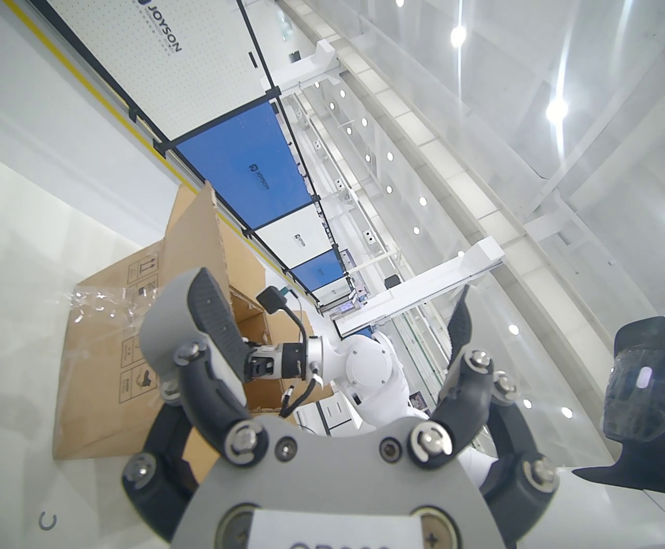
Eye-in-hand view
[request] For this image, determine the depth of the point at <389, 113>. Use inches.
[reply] Approx. 212in
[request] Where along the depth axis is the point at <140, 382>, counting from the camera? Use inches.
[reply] Approx. 10in
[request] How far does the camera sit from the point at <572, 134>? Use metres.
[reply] Approx. 2.77m
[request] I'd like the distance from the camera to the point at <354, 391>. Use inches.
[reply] Approx. 15in
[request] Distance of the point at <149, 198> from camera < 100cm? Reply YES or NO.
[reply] NO
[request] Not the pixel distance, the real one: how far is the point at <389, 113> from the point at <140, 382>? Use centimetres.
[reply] Approx. 645cm
